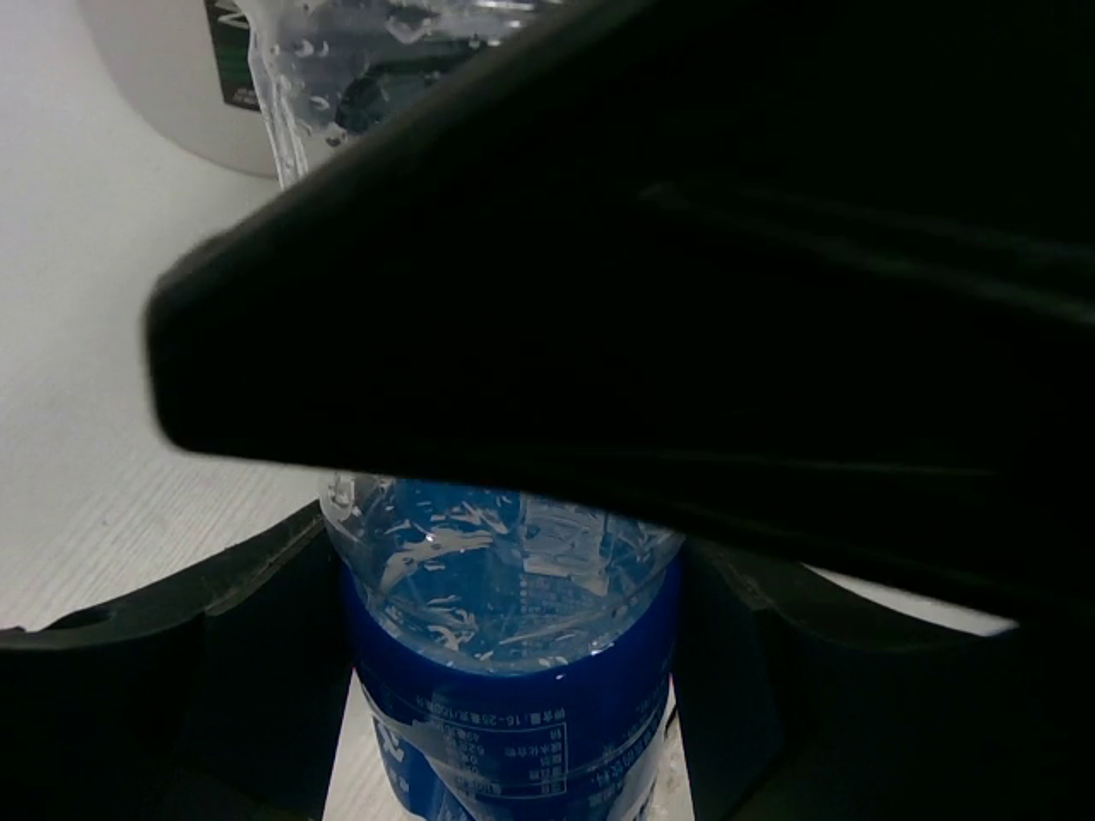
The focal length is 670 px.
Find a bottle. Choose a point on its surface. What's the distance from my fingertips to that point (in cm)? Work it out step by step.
Where the fingertips would meet: pixel (515, 497), depth ≈ 14.9 cm
Bottle: pixel (510, 614), depth ≈ 10.3 cm
Forward = object depth − fingertip depth = 10.3 − 14.9 = -4.6 cm
Right of the fingertips ≈ 0.1 cm
Down from the fingertips ≈ 1.3 cm
Straight-line distance = √(forward² + right² + down²) = √((-4.6)² + 0.1² + 1.3²) = 4.8 cm
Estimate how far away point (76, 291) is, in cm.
28.2
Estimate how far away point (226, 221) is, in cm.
31.1
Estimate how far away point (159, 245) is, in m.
0.298
